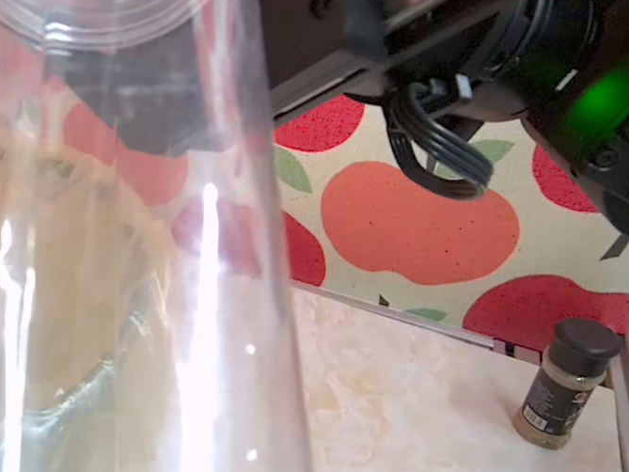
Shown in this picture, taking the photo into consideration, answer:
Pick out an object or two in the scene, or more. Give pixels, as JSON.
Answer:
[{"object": "tall slim jar", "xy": [90, 278]}]

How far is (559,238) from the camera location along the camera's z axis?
74.9cm

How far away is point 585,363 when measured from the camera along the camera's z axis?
593mm

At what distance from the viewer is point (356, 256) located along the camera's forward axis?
0.801m

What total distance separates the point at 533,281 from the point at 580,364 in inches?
7.50

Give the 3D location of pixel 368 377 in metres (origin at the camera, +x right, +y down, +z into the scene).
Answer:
(0.042, 0.127, 0.662)

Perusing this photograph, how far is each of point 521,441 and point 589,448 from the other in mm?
54

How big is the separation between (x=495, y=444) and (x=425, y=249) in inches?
8.58

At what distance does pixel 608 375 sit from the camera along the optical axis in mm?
736

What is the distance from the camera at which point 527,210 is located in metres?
0.738

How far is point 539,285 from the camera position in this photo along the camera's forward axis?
2.555ft

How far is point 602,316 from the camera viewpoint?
785 millimetres

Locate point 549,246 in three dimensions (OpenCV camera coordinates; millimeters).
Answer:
(210, 11, 755)

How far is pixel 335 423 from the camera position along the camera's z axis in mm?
606
